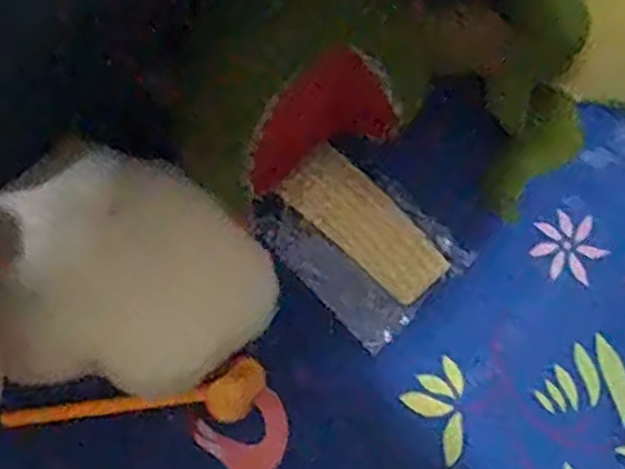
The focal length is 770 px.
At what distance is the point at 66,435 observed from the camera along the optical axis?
478mm

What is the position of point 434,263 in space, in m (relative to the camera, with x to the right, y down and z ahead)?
(0.079, 0.019, 0.503)

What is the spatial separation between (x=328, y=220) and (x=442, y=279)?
8.3 centimetres

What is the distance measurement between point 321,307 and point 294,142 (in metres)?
0.107

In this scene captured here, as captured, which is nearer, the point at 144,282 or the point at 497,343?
the point at 144,282

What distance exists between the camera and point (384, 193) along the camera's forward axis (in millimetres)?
505

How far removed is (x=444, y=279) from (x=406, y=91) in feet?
0.402

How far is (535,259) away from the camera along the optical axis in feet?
1.671

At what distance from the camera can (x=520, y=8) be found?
1.476 feet

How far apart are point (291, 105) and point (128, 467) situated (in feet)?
0.814

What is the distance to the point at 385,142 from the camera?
492 mm

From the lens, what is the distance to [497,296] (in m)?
0.500

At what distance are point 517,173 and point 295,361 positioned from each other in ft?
0.598

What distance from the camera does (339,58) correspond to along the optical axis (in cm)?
47.2

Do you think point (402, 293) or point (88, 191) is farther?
point (402, 293)

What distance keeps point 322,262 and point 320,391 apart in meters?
0.082

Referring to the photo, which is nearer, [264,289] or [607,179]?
[264,289]

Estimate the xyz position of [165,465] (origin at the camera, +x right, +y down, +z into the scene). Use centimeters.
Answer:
(-9.2, 14.4, 48.0)

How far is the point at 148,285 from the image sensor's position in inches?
17.27

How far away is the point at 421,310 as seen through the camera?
499 millimetres

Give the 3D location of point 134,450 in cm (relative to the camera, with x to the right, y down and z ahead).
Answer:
(-11.1, 13.5, 47.9)
